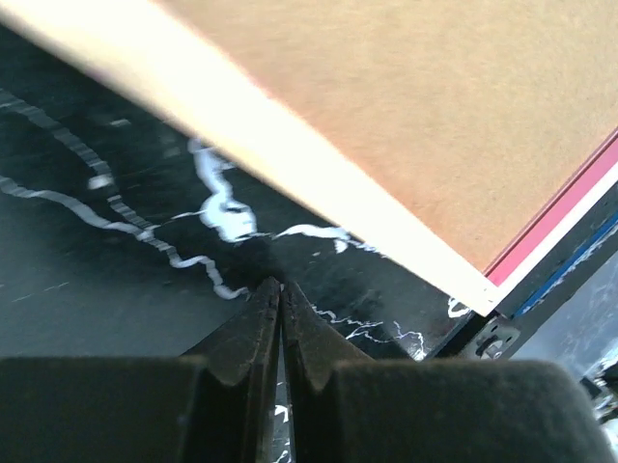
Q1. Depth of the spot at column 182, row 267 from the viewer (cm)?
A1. The spot at column 182, row 267 sits about 12.3 cm away.

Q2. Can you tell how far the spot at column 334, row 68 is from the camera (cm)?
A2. The camera is 10.3 cm from the spot at column 334, row 68.

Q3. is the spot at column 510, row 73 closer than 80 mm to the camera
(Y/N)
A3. N

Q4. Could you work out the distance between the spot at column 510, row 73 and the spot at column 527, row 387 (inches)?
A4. It's about 5.2 in.

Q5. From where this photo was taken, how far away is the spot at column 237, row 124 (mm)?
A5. Maybe 86 mm.

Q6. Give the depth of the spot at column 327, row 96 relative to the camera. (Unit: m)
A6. I'd estimate 0.106 m.

